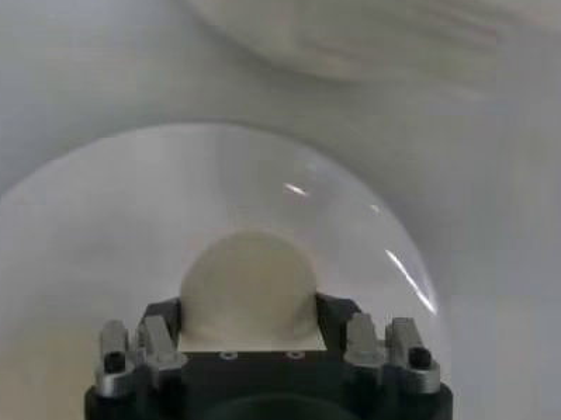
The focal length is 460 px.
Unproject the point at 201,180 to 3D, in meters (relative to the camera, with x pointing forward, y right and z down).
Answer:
(0.257, -0.045, -0.017)

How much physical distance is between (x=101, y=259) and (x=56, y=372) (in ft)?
0.217

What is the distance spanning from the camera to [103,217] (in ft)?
0.790

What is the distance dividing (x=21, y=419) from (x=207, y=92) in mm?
209

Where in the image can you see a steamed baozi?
[245,287]

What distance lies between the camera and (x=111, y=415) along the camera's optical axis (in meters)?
0.132

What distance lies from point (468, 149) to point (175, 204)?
210mm

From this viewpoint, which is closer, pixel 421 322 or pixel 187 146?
pixel 187 146

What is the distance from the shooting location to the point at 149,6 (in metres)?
0.261

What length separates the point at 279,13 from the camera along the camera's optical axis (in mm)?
283

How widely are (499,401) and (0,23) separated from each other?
15.89 inches

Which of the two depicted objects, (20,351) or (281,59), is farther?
(281,59)

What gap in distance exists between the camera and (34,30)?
9.44 inches

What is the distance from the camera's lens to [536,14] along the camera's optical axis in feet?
1.168

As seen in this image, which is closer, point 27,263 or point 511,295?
point 27,263

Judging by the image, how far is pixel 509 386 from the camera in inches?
13.78

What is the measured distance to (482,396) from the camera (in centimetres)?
34.2

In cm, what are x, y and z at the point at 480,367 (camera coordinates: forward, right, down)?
(34.1, 13.8, 11.0)
